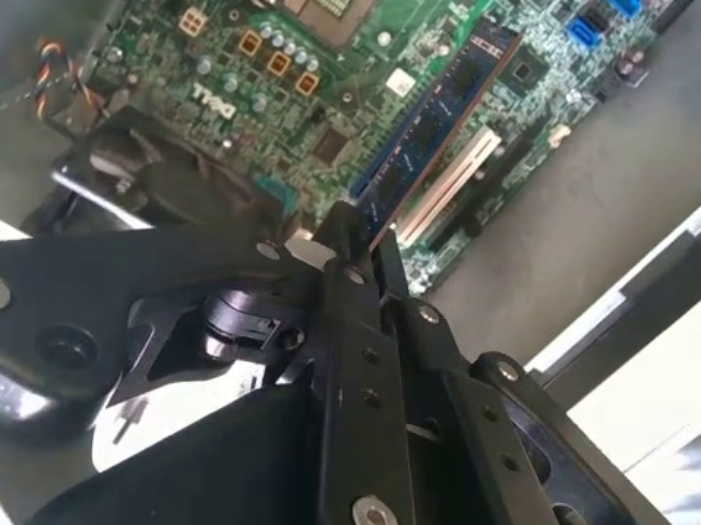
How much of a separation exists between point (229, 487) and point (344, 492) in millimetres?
14

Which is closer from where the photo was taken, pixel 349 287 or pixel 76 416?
pixel 76 416

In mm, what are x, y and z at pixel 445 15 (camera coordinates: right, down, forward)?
(51, -134, 311)

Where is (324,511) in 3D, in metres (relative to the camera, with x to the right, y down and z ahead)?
(-0.003, 0.026, 0.061)

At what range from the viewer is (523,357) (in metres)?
0.281

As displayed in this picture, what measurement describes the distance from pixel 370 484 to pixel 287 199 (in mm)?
301

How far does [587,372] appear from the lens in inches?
9.18

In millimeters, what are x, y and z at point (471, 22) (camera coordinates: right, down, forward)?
(66, -131, 314)

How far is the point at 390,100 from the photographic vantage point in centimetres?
33.3

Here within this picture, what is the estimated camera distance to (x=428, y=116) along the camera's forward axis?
0.144 meters

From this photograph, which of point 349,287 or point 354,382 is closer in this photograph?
point 354,382

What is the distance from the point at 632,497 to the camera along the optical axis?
0.094 metres

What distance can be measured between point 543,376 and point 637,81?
18.4 cm

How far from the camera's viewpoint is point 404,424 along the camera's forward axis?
0.081m

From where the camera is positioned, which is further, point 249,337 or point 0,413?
point 249,337

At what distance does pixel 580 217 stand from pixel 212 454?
10.75 inches

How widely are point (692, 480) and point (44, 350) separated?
1.148 meters

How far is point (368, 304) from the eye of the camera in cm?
11.7

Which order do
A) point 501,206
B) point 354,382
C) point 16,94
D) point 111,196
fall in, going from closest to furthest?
point 354,382 < point 111,196 < point 16,94 < point 501,206

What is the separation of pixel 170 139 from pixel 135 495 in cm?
24.6

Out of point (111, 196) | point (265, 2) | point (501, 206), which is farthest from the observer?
point (501, 206)

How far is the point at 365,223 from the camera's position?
15.0cm

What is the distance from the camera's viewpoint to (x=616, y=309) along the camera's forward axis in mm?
222
